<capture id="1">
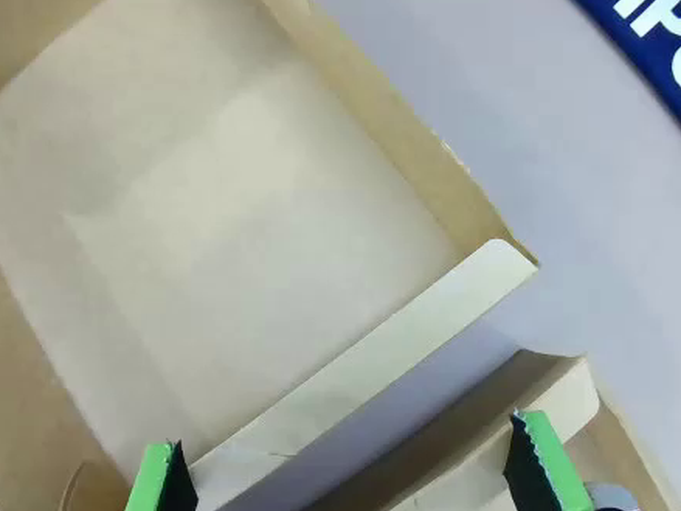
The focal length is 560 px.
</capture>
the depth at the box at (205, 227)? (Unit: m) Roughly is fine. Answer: 0.25 m
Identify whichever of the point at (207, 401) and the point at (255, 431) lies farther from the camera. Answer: The point at (207, 401)
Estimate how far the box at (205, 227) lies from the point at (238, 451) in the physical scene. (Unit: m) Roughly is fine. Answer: 0.13 m
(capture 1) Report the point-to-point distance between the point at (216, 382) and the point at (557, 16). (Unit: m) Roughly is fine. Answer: 0.24 m
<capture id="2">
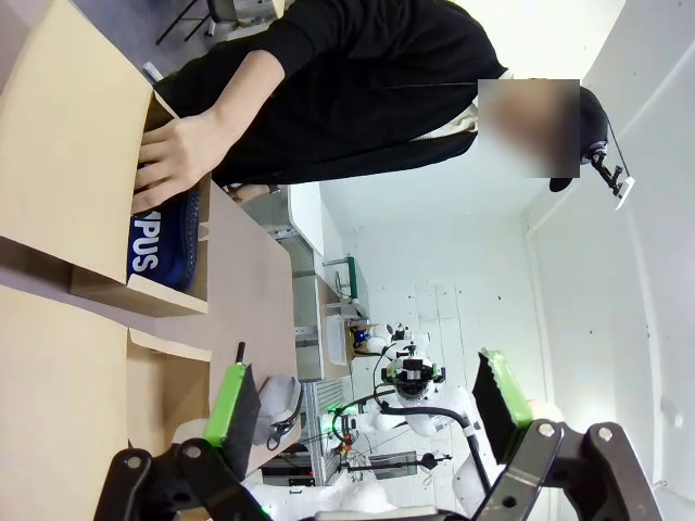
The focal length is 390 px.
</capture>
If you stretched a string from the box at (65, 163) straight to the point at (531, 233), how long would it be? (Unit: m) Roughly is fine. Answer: 3.89 m
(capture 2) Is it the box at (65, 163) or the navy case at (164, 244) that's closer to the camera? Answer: The box
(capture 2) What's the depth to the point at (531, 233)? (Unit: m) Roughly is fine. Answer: 3.57 m
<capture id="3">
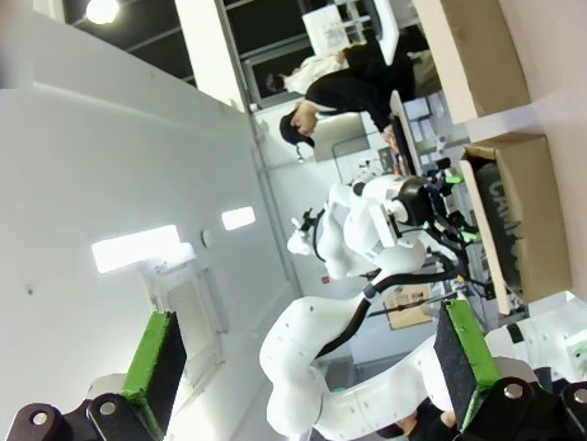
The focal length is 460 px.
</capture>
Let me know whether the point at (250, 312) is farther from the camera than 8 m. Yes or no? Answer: No
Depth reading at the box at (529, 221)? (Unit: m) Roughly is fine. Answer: 0.61 m
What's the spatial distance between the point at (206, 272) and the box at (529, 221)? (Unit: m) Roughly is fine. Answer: 3.20 m
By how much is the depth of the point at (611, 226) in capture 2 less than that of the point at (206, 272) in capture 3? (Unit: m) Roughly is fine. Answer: 1.30 m
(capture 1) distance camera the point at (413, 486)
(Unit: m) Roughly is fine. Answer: 0.15 m
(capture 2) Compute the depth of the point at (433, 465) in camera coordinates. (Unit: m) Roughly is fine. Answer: 2.21 m
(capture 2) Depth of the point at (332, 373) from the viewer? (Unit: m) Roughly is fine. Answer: 2.13 m
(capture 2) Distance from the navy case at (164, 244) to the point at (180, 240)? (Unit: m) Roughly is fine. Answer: 0.02 m
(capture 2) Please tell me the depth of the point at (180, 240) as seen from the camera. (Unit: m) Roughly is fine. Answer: 0.47 m
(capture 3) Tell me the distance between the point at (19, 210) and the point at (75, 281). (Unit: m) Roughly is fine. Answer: 0.47 m
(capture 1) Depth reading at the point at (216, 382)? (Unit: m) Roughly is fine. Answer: 0.24 m
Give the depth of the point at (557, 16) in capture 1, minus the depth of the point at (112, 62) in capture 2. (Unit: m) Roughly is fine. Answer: -0.07 m
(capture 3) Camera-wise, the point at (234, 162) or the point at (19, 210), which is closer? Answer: The point at (19, 210)
